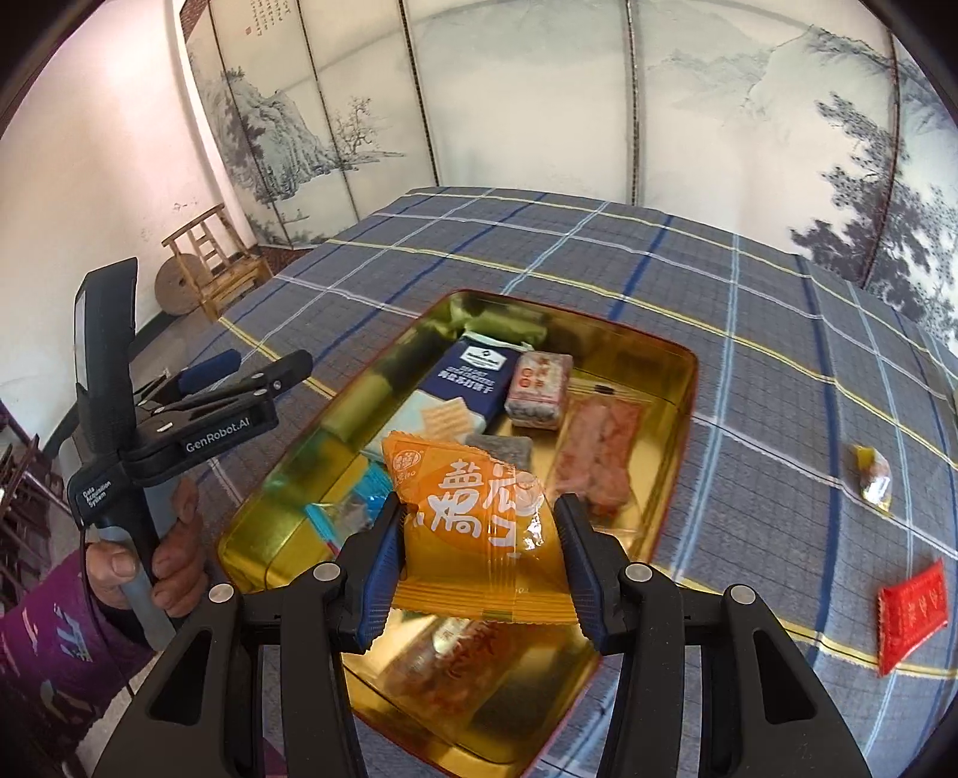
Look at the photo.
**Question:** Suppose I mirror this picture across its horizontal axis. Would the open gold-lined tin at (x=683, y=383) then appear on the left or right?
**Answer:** Right.

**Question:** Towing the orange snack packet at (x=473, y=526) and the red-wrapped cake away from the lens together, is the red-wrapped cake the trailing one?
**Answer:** No.

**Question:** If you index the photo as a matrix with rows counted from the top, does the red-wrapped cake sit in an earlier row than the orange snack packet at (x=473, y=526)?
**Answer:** Yes.

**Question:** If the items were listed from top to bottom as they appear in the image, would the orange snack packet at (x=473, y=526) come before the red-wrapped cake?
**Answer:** No.

